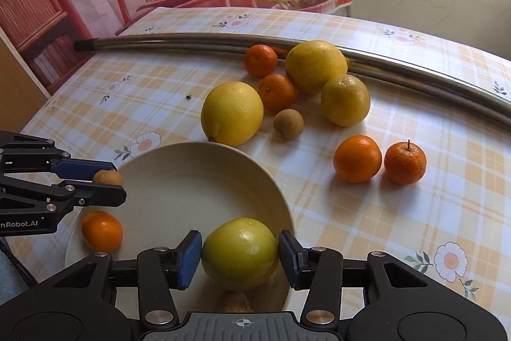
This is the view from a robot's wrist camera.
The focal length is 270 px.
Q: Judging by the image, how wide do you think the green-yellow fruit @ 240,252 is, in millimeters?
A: 39 mm
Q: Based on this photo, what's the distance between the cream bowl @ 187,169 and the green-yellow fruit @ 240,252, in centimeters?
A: 12.9 cm
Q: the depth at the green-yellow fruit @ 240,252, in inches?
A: 5.0 in
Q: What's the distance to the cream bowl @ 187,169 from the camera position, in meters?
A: 0.240 m
